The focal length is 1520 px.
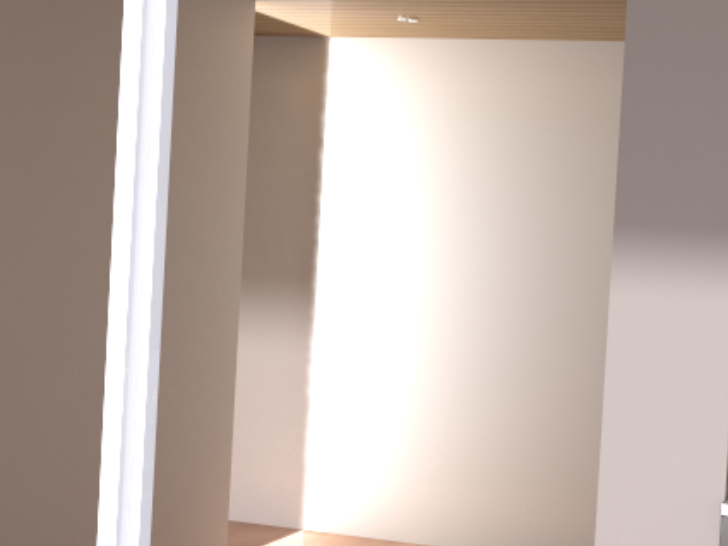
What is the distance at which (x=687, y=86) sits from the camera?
465 cm

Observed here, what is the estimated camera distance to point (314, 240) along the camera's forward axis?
834cm

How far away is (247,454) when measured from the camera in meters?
8.50

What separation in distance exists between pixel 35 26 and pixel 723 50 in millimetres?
2462

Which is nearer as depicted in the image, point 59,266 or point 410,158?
point 59,266

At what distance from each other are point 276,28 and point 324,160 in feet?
2.50

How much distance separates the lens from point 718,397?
15.2 feet

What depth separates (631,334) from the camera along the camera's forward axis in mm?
4719

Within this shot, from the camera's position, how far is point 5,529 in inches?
218

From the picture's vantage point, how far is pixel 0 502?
5.51m

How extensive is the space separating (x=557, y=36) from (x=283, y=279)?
6.65ft

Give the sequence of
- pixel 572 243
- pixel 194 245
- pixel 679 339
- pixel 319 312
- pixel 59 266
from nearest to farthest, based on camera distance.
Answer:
pixel 679 339, pixel 59 266, pixel 194 245, pixel 572 243, pixel 319 312

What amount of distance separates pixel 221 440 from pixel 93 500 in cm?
108

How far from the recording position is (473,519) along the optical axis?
8007 mm

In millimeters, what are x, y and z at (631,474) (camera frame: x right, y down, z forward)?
(839, 635, 4724)

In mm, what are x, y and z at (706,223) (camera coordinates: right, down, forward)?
(1056, -153, 4629)

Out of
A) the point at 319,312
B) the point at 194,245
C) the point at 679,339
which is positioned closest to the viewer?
the point at 679,339

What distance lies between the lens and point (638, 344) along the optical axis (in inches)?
185

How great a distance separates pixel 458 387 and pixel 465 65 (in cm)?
170

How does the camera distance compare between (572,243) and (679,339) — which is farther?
(572,243)

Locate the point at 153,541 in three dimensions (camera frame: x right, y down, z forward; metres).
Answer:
(-0.89, 1.15, 6.54)

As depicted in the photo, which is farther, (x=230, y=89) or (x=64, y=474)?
(x=230, y=89)

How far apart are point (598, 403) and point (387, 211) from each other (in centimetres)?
153
